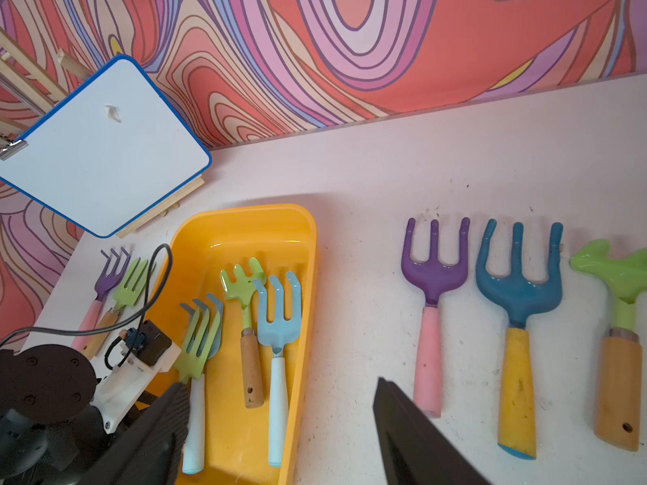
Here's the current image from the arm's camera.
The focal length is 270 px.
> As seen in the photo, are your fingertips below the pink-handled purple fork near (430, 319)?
Yes.
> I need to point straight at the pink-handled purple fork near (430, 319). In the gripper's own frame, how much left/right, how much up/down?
Move the gripper 6.3 inches to the right and 4.8 inches down.
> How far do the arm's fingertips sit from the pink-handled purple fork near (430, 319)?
Distance is 10.5 inches.
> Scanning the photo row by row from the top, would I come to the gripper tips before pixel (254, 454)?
Yes.
